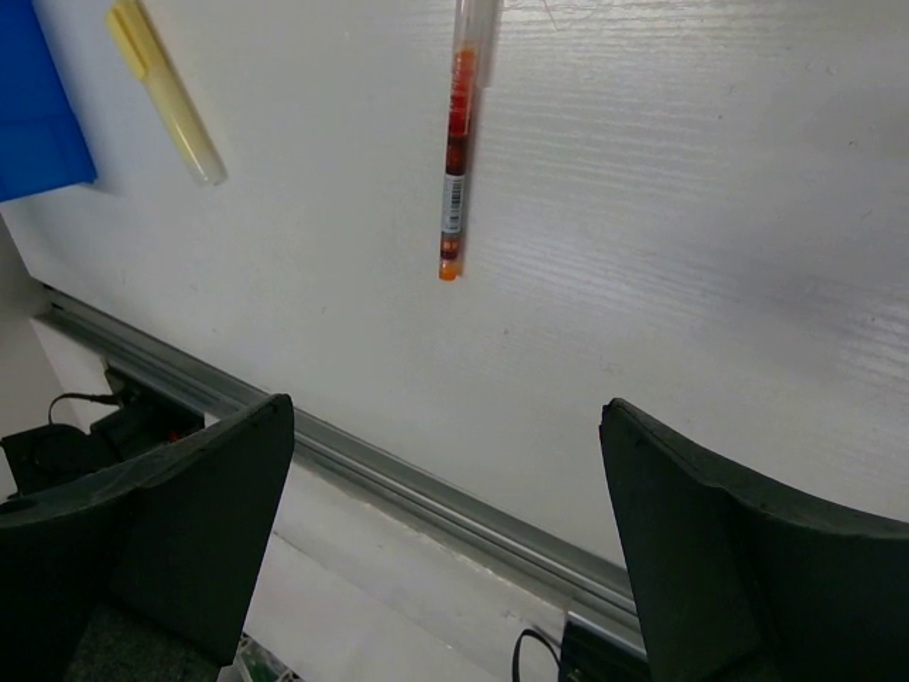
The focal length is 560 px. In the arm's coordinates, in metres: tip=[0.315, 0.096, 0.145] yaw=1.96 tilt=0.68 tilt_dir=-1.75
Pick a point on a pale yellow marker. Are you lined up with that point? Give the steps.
Pale yellow marker: at (131, 29)
Spot straight below the gripper: (624, 257)
Offset right in the picture: about -0.323 m
Offset up in the picture: about 0.086 m
Picture right, in the arm's axes = (cos(yaw), sin(yaw)) = (cos(1.96), sin(1.96)) = (-0.379, 0.925)
Picture up, in the arm's axes = (-sin(yaw), cos(yaw)) = (-0.925, -0.379)
Move = offset right * picture right + offset up * picture up = -0.323 * (-0.379, 0.925) + 0.086 * (-0.925, -0.379) = (0.043, -0.331) m
Goal = tip + move = (0.315, 0.096) + (0.043, -0.331) = (0.358, -0.235) m
Distance to move = sqrt(0.043^2 + (-0.331)^2) = 0.334 m
Lined up (within 0.02 m)? 0.334 >= 0.02, so no
